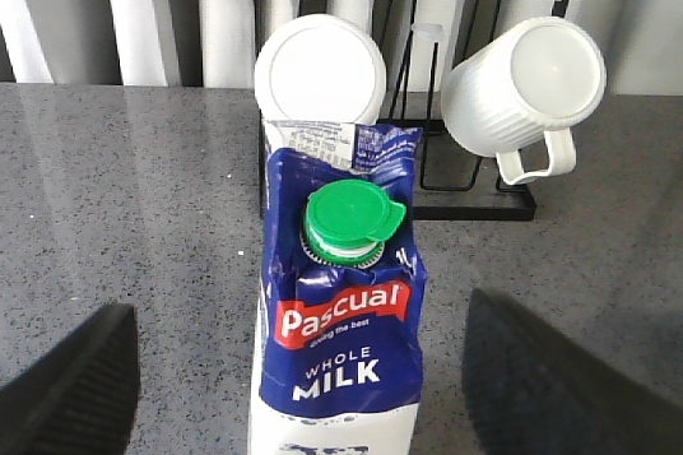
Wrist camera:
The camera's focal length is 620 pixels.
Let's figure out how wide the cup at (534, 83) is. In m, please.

0.110 meters

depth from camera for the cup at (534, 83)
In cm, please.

40.6 centimeters

